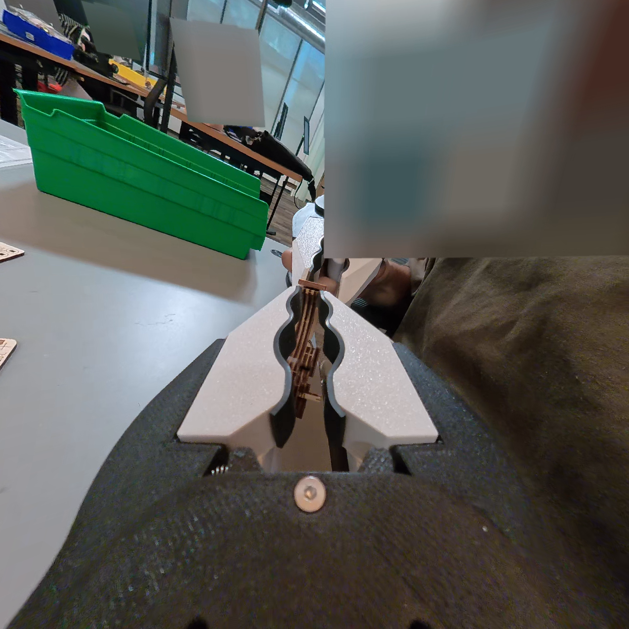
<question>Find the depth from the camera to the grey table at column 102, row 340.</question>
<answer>20.4 cm, roughly.</answer>
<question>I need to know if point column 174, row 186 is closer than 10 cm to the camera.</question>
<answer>no</answer>
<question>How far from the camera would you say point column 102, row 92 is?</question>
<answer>About 253.0 cm from the camera.</answer>
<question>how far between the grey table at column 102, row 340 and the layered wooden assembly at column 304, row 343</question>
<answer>About 16.7 cm, straight-line.</answer>
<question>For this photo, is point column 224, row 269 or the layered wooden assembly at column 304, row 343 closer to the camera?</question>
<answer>The layered wooden assembly at column 304, row 343 is closer.</answer>
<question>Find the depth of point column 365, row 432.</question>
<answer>Roughly 6.6 cm from the viewpoint.</answer>
